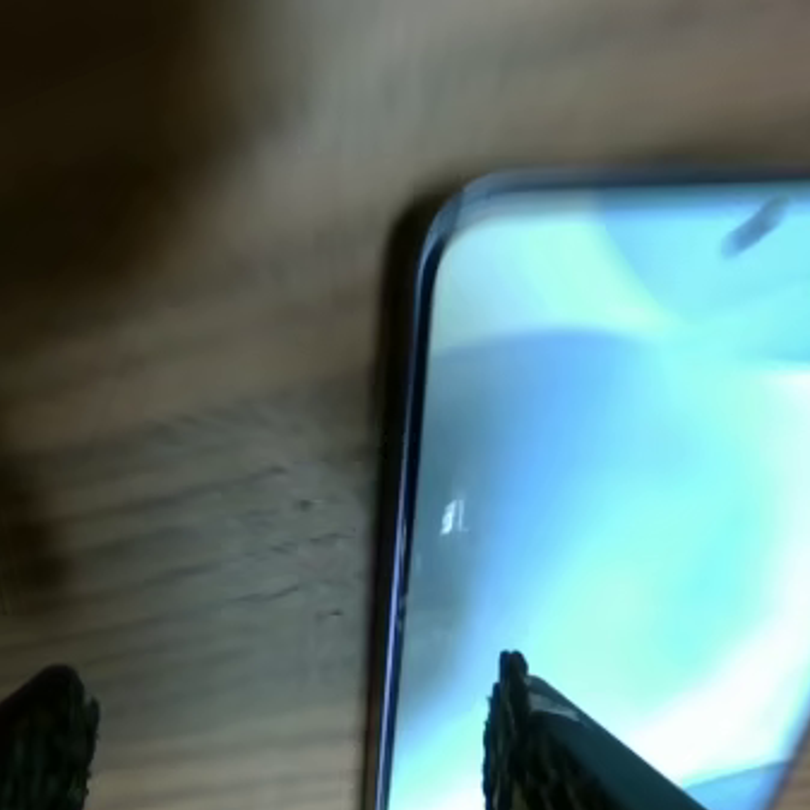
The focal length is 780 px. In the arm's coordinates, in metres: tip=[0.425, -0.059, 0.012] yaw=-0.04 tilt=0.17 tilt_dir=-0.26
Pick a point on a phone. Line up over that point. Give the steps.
Phone: at (695, 344)
Spot straight below the gripper: (273, 613)
Gap right in the picture ≈ 0.051 m
Gap up in the picture ≈ 0.039 m
Picture right, in the arm's axes = (cos(yaw), sin(yaw)) = (cos(-0.04), sin(-0.04)) = (0.999, -0.040)
Picture up, in the arm's axes = (-sin(yaw), cos(yaw)) = (0.040, 0.999)
Move = gap right × picture right + gap up × picture up = 0.051 × (0.999, -0.040) + 0.039 × (0.040, 0.999) = (0.053, 0.037) m
Goal = tip + move = (0.425, -0.059) + (0.053, 0.037) = (0.478, -0.022) m
Distance to move = √(0.053² + 0.037²) = 0.065 m
Lined up to begin with (within 0.02 m)? 0.065 ≥ 0.02, so no
